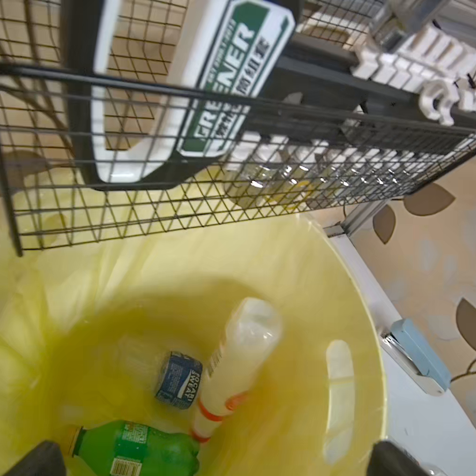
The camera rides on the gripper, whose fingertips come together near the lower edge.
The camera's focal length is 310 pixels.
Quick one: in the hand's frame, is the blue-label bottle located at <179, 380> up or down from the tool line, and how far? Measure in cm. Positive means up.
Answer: -18
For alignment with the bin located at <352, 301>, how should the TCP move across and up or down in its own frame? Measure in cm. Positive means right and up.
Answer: (11, -4)
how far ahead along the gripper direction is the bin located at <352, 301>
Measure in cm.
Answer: 15
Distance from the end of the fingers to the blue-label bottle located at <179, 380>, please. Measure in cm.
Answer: 29
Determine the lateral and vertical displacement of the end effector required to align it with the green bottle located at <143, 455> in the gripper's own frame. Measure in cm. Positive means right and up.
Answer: (-8, -21)
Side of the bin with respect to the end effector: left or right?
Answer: right
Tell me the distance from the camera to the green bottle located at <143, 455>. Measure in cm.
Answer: 33
